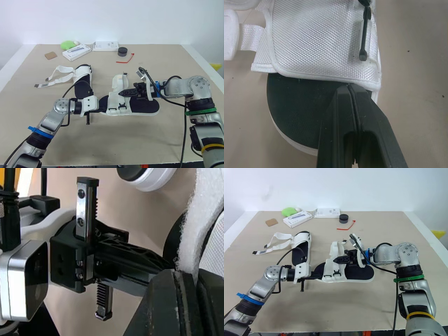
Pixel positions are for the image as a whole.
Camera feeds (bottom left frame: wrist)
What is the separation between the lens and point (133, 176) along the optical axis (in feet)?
0.788

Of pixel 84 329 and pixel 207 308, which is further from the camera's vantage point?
pixel 84 329

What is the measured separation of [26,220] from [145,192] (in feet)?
0.373

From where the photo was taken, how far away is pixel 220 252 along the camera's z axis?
14.8 cm

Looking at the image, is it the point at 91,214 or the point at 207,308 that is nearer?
the point at 207,308

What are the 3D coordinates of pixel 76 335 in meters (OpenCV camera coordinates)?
(-0.042, 0.100, 0.355)

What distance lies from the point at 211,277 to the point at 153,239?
17.7cm

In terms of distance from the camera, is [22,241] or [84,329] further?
[84,329]

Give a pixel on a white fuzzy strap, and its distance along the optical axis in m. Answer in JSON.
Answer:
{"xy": [210, 175], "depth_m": 0.077}

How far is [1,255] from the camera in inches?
6.46

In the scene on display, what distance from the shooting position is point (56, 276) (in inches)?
8.32

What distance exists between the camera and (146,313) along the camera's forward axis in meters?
0.069

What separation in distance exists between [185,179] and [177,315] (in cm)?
18.6

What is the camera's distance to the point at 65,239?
0.664ft

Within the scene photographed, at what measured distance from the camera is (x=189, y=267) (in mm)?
88

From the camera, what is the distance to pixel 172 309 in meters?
0.066

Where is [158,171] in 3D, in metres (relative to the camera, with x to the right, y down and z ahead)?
(0.038, -0.066, 0.227)

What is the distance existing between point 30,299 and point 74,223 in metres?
0.071
